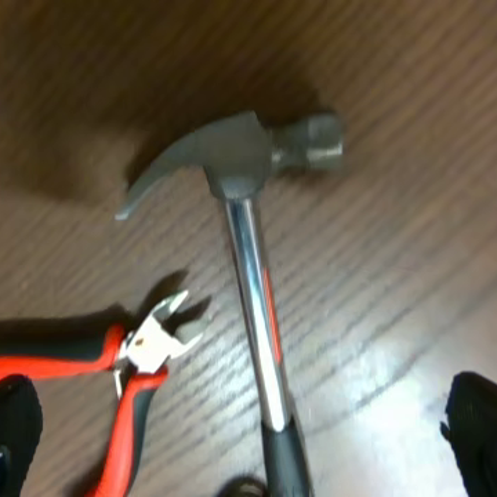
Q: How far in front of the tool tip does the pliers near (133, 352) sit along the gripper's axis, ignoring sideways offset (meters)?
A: The pliers near (133, 352): 0.045 m.
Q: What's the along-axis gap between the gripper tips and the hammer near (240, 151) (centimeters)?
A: 5.0 cm from the fingertips.
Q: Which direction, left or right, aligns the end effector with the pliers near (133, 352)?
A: Easy: left.
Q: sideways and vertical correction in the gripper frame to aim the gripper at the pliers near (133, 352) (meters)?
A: It's 0.033 m to the left and 0.020 m down in the gripper's frame.
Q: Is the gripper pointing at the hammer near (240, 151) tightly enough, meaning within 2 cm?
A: nope
